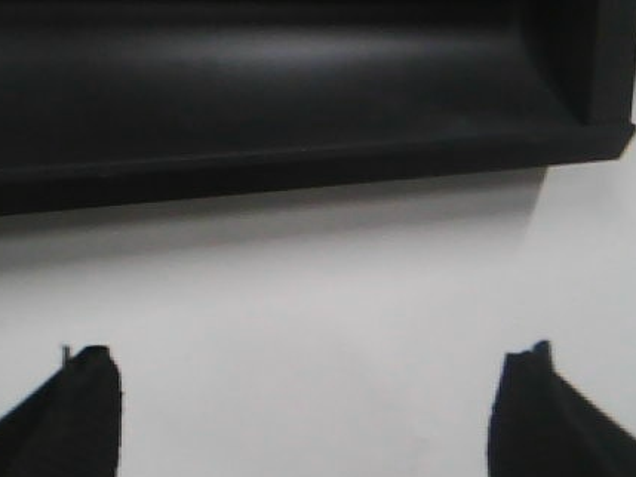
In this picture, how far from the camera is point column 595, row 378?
Point column 595, row 378 sits about 0.582 m away.

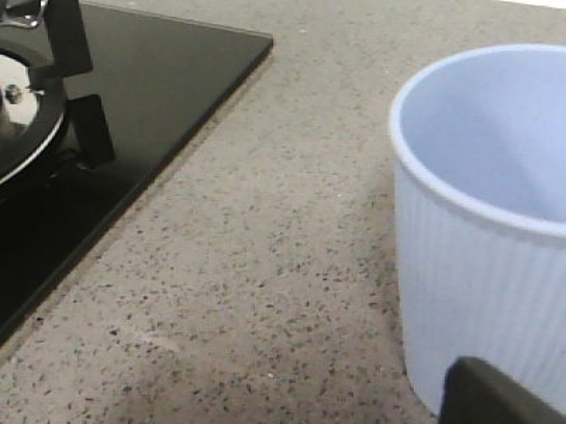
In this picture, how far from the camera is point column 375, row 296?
Point column 375, row 296 sits about 0.281 m away.

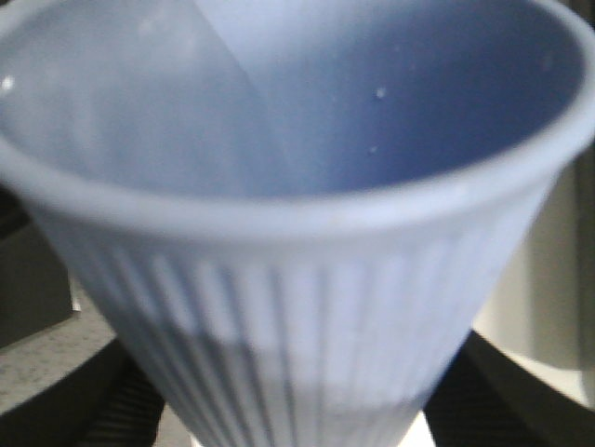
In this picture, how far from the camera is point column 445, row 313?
Point column 445, row 313 sits about 0.063 m away.

